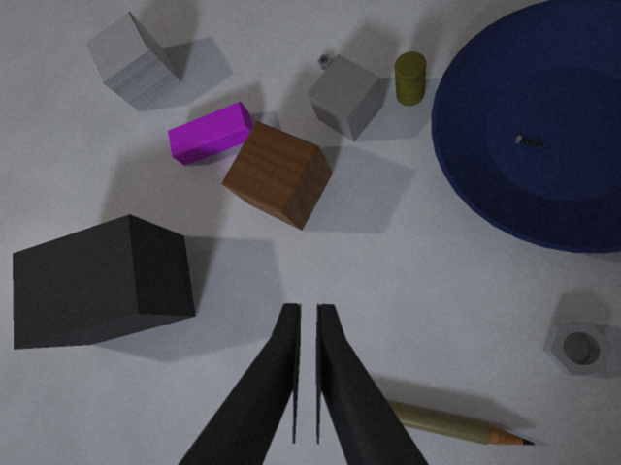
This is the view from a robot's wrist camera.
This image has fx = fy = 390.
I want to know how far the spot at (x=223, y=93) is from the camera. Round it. 0.31 meters
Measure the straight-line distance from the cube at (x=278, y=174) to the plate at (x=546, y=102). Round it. 0.17 meters
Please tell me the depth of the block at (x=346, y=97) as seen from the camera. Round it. 0.25 meters
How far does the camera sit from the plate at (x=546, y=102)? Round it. 0.25 meters
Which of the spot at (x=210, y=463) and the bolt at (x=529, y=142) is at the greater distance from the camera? The bolt at (x=529, y=142)
